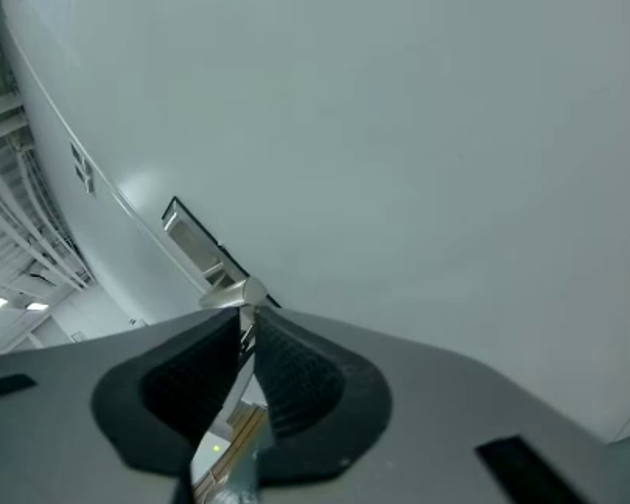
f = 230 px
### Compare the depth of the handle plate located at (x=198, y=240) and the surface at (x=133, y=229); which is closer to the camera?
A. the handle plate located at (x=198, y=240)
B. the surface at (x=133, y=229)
A.

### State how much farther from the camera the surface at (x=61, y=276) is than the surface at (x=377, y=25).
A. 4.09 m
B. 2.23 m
B.

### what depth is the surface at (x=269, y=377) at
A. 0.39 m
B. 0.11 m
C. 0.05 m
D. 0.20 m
B.

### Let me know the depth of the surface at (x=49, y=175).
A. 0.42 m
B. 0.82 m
B.

